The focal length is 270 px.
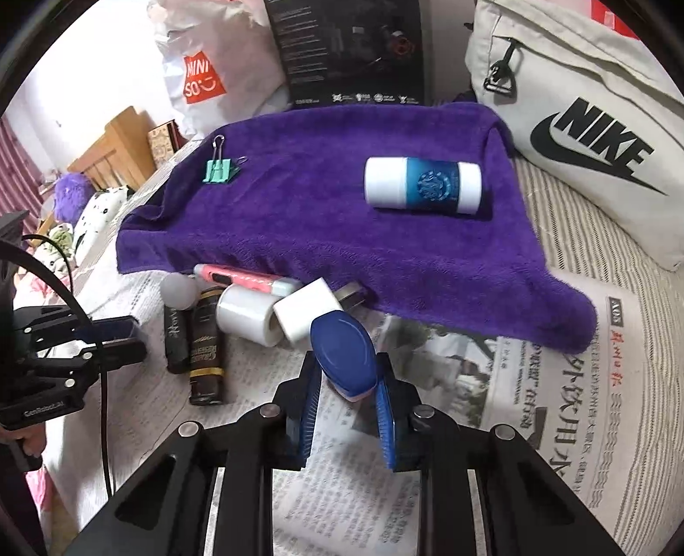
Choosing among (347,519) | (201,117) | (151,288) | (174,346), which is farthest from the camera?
(201,117)

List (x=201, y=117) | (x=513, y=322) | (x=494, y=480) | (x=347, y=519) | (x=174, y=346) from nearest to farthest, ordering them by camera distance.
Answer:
(x=494, y=480), (x=347, y=519), (x=513, y=322), (x=174, y=346), (x=201, y=117)

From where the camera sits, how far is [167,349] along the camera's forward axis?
0.471ft

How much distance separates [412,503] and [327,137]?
31.9cm

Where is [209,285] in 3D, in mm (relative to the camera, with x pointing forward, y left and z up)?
(182, 99, -5)

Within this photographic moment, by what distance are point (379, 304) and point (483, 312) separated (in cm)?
5.5

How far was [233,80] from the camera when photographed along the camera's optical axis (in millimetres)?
289

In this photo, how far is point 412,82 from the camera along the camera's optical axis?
275 millimetres

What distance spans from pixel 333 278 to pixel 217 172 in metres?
0.21

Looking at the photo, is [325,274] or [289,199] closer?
[325,274]

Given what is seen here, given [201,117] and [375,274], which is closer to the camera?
[375,274]

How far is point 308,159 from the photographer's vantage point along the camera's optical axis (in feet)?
0.82

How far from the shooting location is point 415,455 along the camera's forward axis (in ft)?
0.20

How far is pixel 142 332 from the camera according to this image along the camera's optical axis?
0.17 metres

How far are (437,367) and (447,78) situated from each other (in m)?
0.42

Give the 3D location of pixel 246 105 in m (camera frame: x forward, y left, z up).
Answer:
(0.340, 0.150, 0.273)

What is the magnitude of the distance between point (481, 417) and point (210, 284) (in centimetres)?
19.3

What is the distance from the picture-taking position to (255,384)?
0.438ft

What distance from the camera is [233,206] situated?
0.743 ft

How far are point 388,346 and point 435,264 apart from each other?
0.05 metres

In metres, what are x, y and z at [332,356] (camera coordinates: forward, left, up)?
(0.099, 0.004, -0.030)

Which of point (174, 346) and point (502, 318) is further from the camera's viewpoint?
point (174, 346)

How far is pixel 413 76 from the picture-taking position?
0.27 m
